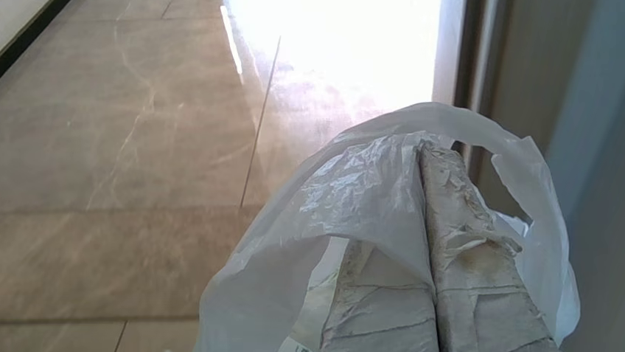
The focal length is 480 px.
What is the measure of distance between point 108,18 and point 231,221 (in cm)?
103.8

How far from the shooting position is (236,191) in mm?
1030

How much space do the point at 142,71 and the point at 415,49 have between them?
2.520ft

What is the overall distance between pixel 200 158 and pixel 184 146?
0.062m

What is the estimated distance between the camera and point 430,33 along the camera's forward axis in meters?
1.424

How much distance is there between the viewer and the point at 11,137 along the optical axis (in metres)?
1.240

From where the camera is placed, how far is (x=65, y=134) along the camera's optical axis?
4.032 feet

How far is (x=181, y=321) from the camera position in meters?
0.828

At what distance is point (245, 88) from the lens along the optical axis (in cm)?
129.2

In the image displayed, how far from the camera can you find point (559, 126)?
49.1 cm

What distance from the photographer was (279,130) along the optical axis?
115.7 centimetres

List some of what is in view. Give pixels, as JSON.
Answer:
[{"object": "trash bag", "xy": [284, 264]}]

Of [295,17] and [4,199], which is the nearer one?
[4,199]

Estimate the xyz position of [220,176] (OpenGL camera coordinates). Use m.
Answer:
(-0.195, 0.000, -1.069)

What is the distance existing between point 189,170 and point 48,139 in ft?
1.263

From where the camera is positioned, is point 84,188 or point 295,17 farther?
point 295,17

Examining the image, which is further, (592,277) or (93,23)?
(93,23)

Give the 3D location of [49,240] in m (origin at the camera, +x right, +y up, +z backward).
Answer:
(-0.507, -0.125, -0.994)
